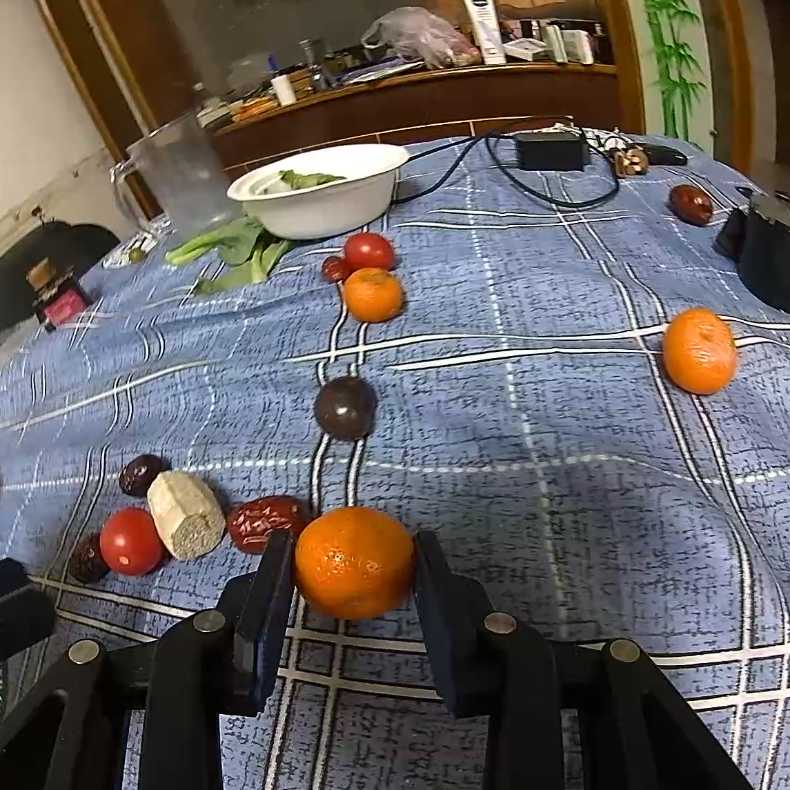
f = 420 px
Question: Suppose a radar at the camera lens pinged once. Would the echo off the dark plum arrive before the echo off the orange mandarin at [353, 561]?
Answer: no

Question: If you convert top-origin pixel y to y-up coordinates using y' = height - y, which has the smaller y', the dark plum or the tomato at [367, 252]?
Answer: the dark plum

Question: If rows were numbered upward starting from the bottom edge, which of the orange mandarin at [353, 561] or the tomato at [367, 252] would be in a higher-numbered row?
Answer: the tomato

